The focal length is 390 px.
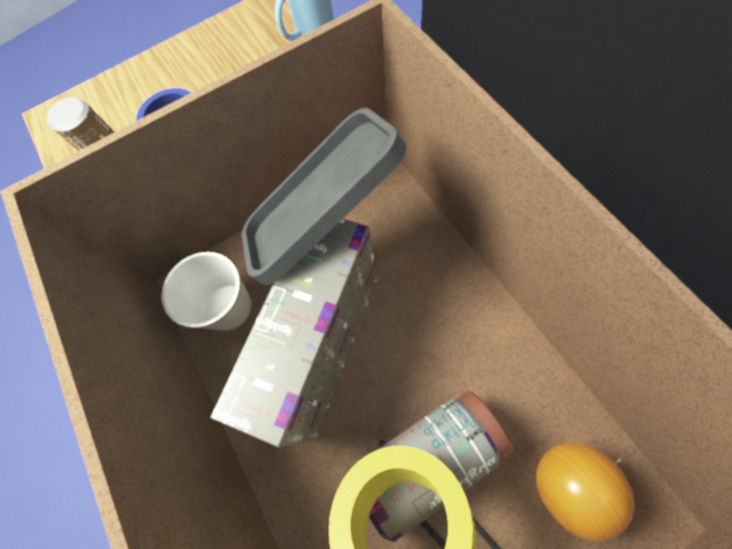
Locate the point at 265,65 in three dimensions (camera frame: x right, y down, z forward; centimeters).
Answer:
(-9.6, -20.0, 37.5)

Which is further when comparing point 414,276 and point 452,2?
point 452,2

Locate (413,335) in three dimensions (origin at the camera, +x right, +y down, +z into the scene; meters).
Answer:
(0.059, 0.076, 0.486)

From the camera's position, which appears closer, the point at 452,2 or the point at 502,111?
the point at 502,111

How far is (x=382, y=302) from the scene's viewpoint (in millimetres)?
505

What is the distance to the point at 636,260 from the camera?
280 mm

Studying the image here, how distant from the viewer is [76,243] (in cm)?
39.1

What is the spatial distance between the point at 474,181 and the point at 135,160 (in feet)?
1.123

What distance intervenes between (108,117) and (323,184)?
51.0 centimetres

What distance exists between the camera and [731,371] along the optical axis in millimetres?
260

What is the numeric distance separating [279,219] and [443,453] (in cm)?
28.1

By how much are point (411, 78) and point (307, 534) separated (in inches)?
19.74

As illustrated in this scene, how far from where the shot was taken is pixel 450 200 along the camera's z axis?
0.501 metres

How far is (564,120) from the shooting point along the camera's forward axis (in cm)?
81.6

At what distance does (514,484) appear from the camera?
1.382 ft

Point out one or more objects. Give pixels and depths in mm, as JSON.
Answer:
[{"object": "tray", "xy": [318, 192], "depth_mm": 384}, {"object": "cup", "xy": [206, 293], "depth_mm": 513}, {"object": "box", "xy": [301, 341], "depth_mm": 339}, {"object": "jar", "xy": [453, 443], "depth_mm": 368}]

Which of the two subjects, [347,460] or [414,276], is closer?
[347,460]

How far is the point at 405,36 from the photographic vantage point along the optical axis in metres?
0.384
